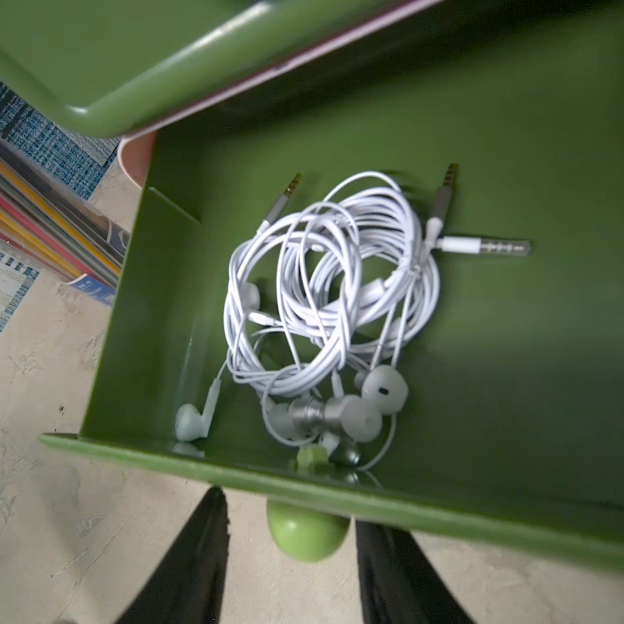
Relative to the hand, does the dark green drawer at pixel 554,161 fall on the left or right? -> right
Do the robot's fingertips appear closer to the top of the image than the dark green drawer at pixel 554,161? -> no
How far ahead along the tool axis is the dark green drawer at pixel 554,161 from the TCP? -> 2.5 in
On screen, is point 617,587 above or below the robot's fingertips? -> below
